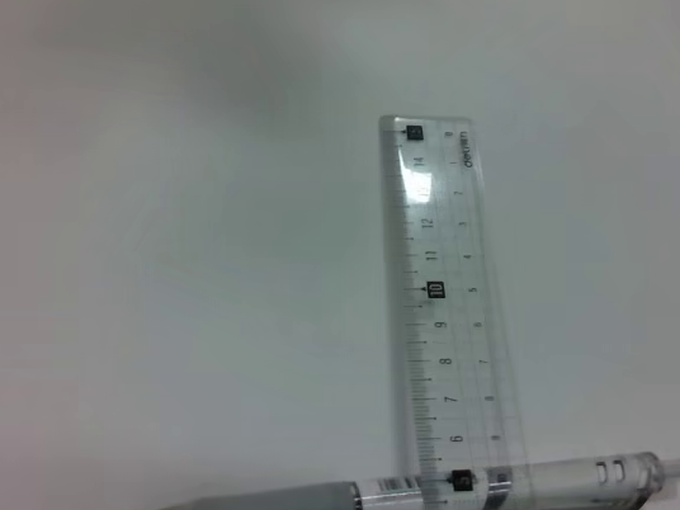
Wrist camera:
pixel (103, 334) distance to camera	198 mm
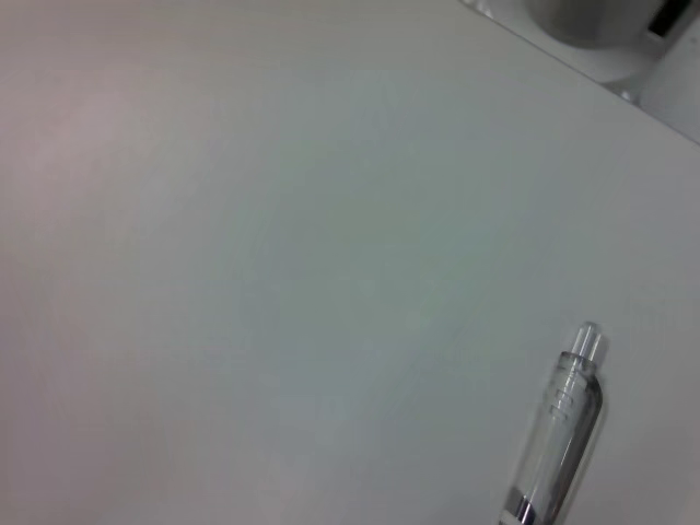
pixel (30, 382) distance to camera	226 mm
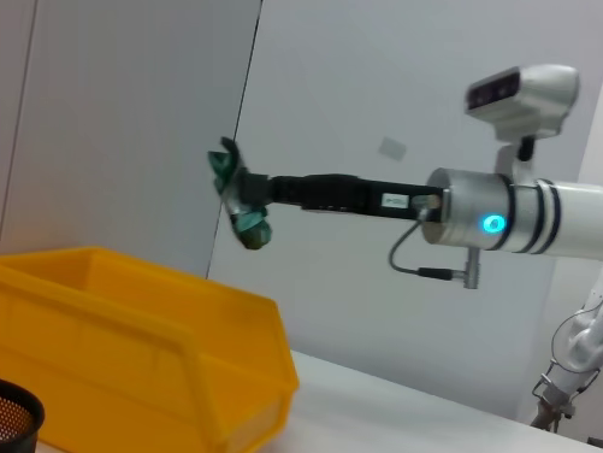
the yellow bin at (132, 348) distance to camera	480 mm
